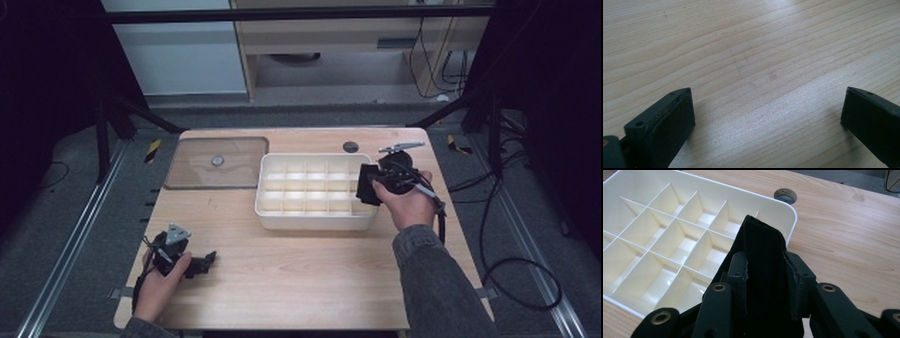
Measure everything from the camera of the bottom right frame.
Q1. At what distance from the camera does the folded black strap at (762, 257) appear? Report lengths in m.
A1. 0.094 meters

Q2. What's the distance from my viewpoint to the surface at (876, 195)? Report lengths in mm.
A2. 325 millimeters

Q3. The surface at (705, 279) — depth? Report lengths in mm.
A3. 214 millimeters

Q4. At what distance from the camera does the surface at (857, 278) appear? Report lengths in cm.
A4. 24.2 centimeters

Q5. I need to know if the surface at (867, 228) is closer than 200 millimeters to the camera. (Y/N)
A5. N

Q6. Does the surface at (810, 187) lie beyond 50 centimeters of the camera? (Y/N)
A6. N

